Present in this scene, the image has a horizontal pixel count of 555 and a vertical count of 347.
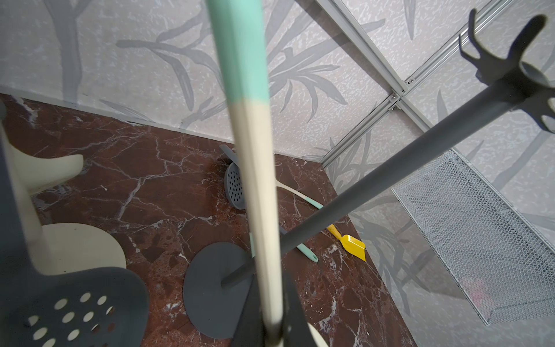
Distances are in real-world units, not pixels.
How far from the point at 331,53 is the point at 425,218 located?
53.6cm

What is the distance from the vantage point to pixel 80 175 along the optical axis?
304mm

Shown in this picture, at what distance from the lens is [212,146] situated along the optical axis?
1.686 ft

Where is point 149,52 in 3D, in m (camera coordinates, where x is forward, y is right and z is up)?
(0.362, -0.236, 0.209)

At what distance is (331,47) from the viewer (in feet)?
1.597

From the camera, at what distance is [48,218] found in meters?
0.255

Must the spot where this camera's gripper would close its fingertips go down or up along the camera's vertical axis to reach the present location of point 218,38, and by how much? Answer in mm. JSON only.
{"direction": "up", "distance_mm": 71}

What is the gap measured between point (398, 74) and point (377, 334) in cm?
68.9

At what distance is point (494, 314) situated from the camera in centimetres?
45.5

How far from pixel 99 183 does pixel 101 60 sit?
20.7 centimetres

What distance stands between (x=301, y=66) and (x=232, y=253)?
44.5cm

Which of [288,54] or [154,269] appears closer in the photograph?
[154,269]

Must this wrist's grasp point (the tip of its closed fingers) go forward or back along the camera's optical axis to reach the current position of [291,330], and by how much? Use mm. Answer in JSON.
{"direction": "back", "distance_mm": 33}

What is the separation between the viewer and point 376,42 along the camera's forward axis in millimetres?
522

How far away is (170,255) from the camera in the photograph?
0.315 metres

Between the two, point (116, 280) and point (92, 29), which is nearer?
point (116, 280)

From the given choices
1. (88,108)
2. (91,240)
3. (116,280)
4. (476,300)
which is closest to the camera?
(116,280)

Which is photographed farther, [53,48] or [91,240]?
[53,48]

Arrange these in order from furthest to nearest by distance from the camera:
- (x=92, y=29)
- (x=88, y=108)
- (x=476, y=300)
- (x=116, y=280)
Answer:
(x=476, y=300) > (x=88, y=108) > (x=92, y=29) > (x=116, y=280)

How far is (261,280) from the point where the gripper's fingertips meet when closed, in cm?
4.7

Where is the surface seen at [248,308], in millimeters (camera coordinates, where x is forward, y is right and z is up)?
(71, -10, -46)

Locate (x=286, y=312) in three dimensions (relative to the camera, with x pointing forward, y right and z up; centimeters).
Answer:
(6.9, 0.3, -4.6)

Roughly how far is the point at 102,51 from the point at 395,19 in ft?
2.100

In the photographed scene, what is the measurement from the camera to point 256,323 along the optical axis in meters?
0.065

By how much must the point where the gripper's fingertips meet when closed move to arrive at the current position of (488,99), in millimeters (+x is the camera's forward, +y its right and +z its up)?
(29, 135, 94)

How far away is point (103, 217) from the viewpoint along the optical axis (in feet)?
0.954

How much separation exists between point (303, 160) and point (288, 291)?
2.338 ft
